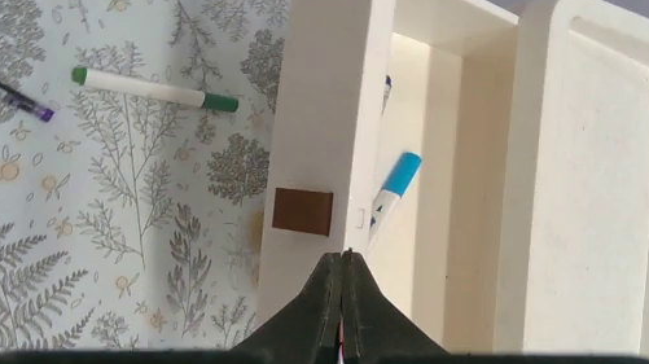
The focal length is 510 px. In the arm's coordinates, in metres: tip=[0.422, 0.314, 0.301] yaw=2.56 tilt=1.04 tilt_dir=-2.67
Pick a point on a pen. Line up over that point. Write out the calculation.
Pen: pixel (90, 77)
Where the gripper would land: (95, 215)
Gap right in the picture ≈ -0.005 m
Gap up in the picture ≈ 0.098 m
Picture right, in the arm's axes = (cos(yaw), sin(yaw)) = (cos(2.56), sin(2.56)) = (-0.836, 0.549)
Picture up, in the arm's axes = (-sin(yaw), cos(yaw)) = (-0.549, -0.836)
Move = gap right × picture right + gap up × picture up = -0.005 × (-0.836, 0.549) + 0.098 × (-0.549, -0.836) = (-0.050, -0.085) m
Target = tip + move = (0.422, 0.314) + (-0.050, -0.085) = (0.372, 0.229) m
Length of the move = √((-0.050)² + (-0.085)²) = 0.099 m
Already lined up (within 0.02 m)? 0.099 ≥ 0.02, so no
